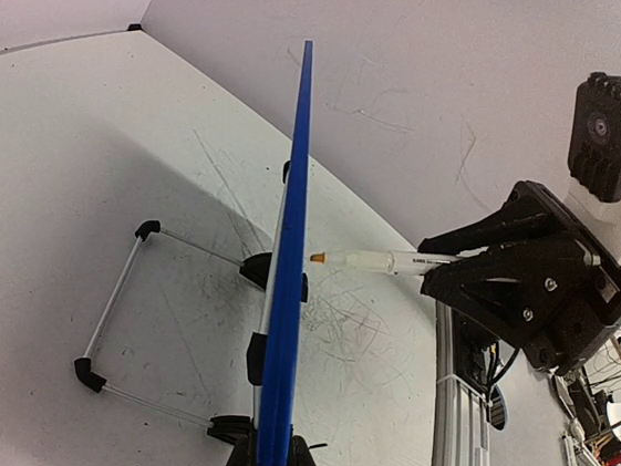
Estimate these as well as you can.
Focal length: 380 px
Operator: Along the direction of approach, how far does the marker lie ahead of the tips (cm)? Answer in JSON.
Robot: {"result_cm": 7.8}
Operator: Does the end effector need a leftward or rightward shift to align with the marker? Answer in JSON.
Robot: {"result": "right"}
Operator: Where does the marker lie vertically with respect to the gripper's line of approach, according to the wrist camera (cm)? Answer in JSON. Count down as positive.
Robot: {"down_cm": -1.7}
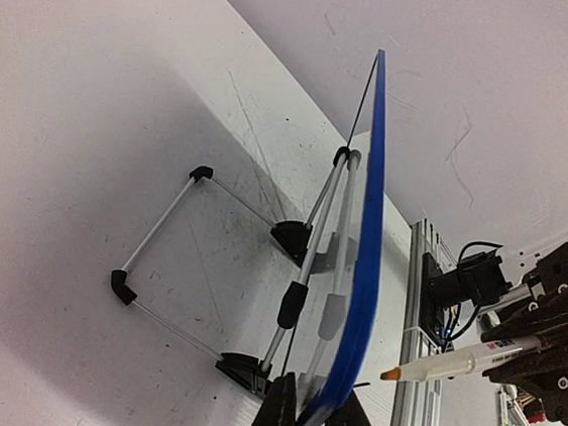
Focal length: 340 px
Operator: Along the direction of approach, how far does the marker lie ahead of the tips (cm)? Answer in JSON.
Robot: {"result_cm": 0.6}
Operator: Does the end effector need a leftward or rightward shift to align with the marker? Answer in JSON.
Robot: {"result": "right"}
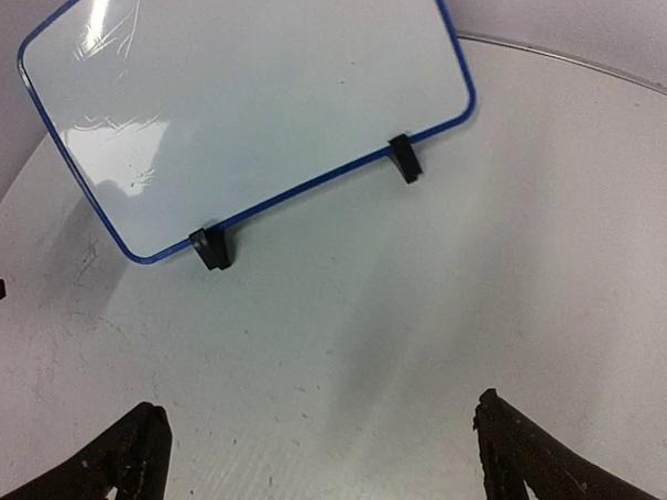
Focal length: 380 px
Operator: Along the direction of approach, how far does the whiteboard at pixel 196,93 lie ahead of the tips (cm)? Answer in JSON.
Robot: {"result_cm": 19.3}
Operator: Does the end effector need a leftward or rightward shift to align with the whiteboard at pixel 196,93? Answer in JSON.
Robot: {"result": "left"}
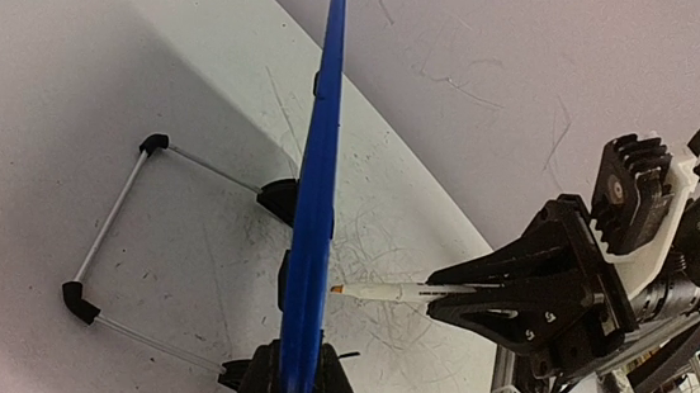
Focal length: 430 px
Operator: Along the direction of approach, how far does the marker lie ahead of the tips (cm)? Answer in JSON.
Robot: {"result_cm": 8.9}
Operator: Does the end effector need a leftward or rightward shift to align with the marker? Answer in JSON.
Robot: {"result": "right"}
